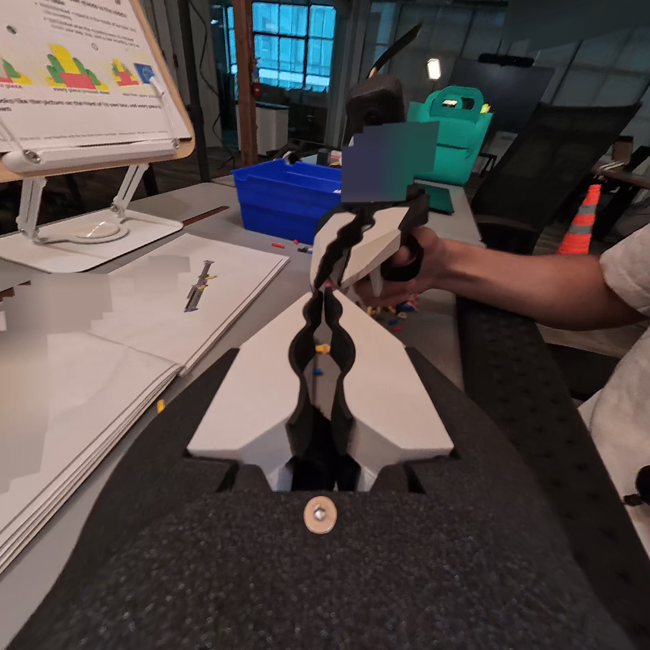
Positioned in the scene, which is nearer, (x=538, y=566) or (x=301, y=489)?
(x=538, y=566)

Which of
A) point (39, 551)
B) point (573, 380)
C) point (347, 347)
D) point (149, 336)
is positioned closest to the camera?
point (347, 347)

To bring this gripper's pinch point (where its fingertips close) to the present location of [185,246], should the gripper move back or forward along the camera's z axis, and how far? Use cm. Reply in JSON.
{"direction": "forward", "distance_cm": 29.2}

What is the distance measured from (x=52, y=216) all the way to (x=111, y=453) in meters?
2.47

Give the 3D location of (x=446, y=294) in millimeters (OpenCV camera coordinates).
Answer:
(191, -48, 428)

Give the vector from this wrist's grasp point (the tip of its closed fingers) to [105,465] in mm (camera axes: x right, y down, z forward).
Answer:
(-150, 111, 34)

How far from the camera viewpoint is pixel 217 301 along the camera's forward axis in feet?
1.12

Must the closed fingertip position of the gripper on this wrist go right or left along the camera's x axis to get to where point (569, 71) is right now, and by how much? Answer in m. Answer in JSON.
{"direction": "right", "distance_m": 4.399}

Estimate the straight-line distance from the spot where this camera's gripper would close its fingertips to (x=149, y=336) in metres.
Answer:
0.22

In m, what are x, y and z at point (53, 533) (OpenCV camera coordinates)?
(-0.156, 0.120, 0.157)

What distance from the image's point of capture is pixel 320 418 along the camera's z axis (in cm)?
23.3

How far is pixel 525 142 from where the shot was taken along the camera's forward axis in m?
1.11

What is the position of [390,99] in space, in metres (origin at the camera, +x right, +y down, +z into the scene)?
(0.050, -0.171, 0.207)

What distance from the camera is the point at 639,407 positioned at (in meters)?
0.24

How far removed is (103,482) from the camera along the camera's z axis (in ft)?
0.59

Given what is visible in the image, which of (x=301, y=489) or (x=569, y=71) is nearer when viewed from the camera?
(x=301, y=489)

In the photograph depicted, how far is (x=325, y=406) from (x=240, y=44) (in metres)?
4.83

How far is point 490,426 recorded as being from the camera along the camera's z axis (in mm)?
70

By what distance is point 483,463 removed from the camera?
0.06 metres

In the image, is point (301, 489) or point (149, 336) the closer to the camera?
point (301, 489)

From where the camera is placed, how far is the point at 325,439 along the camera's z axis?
218 mm

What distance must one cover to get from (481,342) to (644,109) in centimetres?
792.2

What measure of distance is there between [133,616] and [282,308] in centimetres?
31.8

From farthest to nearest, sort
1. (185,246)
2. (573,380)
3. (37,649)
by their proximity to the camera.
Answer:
1. (185,246)
2. (573,380)
3. (37,649)

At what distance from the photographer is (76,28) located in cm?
32.1

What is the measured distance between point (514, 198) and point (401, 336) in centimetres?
111.5

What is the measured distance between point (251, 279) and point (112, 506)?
0.36 m
